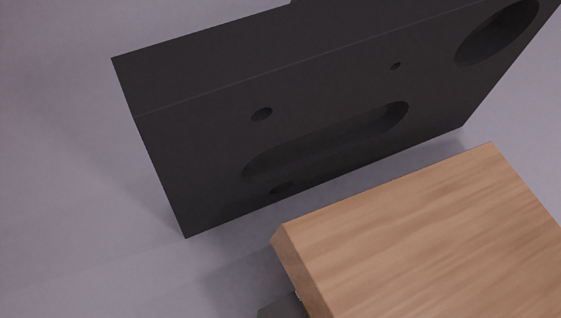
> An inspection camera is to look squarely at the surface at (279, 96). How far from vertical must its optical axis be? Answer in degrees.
90
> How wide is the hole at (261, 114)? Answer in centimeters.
1.0
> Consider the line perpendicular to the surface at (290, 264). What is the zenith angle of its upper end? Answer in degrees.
73
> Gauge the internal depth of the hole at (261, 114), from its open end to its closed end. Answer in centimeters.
0.5
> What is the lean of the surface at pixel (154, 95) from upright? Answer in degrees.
90
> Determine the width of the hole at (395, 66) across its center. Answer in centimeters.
0.6
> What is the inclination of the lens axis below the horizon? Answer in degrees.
64
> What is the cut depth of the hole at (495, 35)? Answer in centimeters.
1.7
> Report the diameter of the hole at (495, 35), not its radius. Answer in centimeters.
4.7
